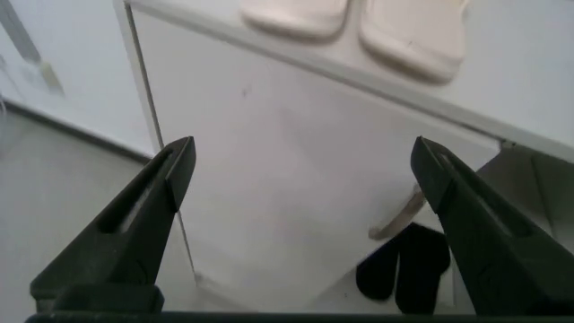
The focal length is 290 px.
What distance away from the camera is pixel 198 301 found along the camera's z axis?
779 mm

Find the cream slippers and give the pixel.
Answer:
(411,34)
